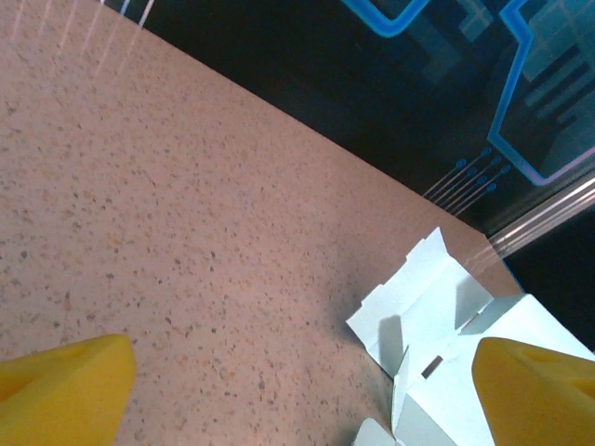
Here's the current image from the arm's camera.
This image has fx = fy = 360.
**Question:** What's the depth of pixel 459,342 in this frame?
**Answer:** 24.6 centimeters.

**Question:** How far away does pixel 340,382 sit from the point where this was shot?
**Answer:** 23.3 centimeters.

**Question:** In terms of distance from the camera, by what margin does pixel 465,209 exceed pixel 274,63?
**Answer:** 28.1 centimeters.

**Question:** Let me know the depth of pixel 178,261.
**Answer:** 21.0 centimeters.

